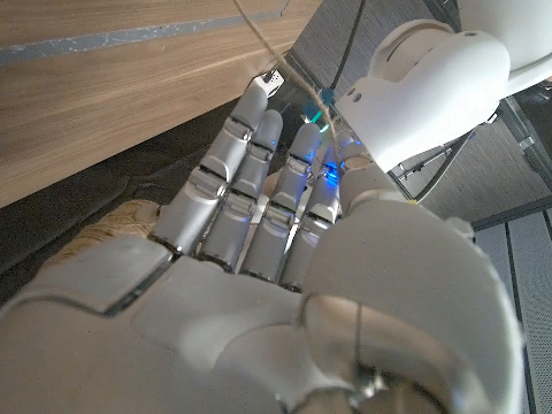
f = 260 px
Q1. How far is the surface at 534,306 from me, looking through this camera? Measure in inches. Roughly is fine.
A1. Estimated at 51 in.

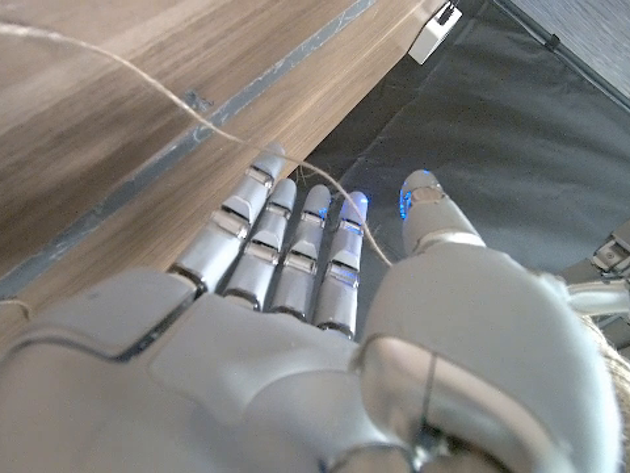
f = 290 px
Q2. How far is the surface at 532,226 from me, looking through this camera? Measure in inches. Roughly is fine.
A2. Estimated at 25 in.

